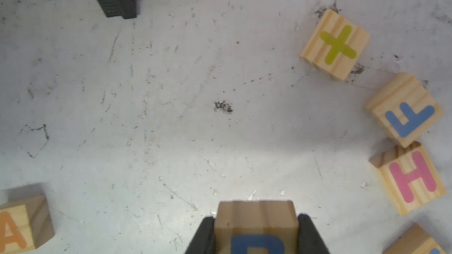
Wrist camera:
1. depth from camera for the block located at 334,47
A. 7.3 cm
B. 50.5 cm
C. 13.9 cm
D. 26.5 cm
C. 13.9 cm
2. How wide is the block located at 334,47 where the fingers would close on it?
2.9 cm.
